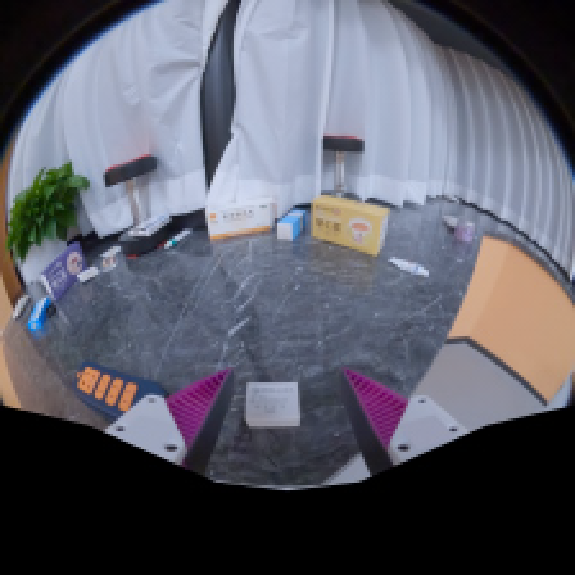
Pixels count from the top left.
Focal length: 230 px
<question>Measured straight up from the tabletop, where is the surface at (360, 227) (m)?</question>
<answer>0.057m</answer>
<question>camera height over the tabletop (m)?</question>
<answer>0.233m</answer>
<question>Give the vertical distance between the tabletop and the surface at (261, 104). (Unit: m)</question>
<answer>0.354m</answer>
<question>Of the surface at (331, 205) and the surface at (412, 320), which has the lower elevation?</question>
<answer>the surface at (412, 320)</answer>
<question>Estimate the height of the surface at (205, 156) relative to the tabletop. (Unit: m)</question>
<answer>0.221m</answer>
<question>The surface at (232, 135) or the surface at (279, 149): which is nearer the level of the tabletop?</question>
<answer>the surface at (279, 149)</answer>
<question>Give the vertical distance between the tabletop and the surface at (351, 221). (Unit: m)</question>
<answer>0.067m</answer>
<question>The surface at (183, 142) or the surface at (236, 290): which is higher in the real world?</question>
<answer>the surface at (183, 142)</answer>
